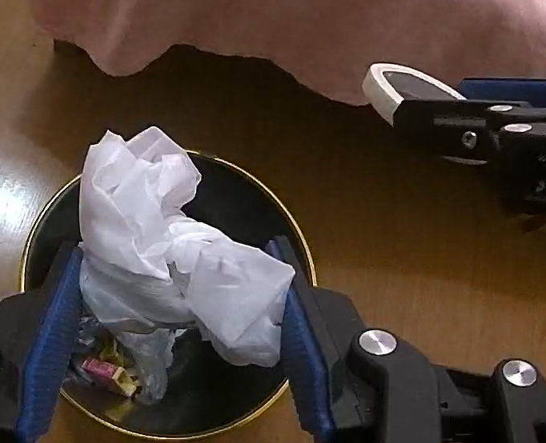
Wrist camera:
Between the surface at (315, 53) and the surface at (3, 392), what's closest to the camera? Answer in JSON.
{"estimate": "surface at (3, 392)"}
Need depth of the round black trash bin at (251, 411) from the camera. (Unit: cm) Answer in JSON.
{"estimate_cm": 37.9}
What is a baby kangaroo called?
A joey
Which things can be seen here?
A crumpled white plastic bag or sheet, a round bin with some rubbish in it, black and blue gripper parts, a white-rimmed object, pink fabric and a brown floor.
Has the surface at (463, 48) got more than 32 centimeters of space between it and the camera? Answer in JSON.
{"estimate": true}
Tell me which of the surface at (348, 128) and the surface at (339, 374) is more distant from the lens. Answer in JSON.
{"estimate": "surface at (348, 128)"}
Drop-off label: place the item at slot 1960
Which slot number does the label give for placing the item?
Slot 1960
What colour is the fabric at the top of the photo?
Dusty pink
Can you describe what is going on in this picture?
A gripper is holding a crumpled white plastic bag or sheet over a round black bin on a brown floor, with pink fabric hanging nearby.
